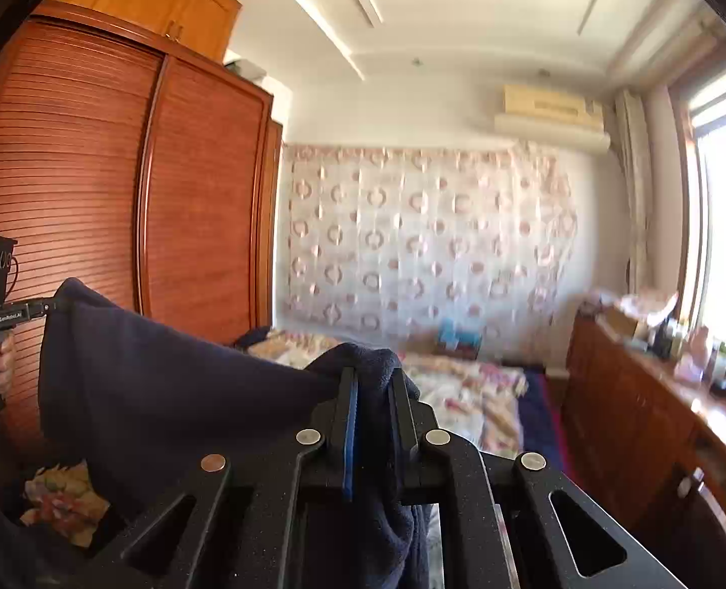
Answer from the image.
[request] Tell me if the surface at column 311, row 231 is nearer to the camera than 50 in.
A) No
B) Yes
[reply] A)
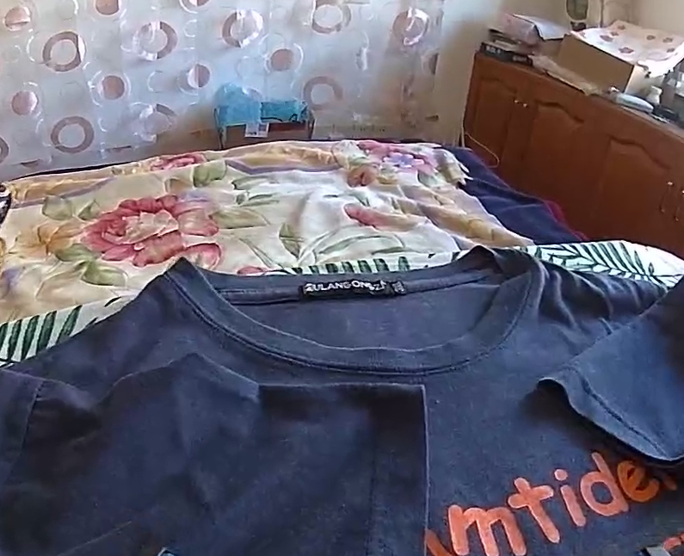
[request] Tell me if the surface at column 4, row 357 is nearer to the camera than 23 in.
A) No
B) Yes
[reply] B)
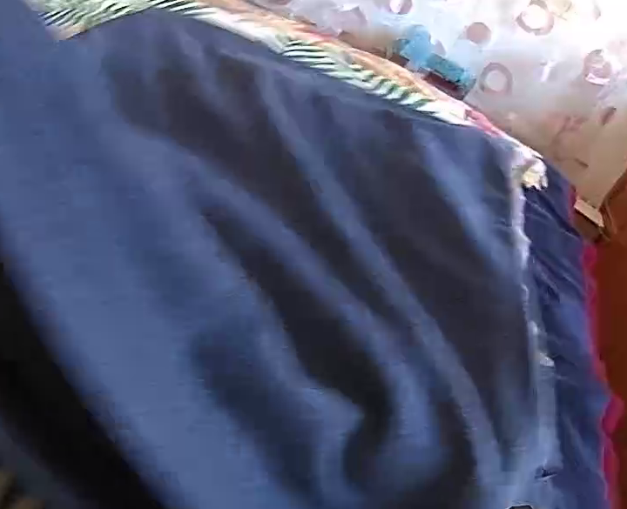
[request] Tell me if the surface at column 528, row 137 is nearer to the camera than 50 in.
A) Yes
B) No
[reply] B)
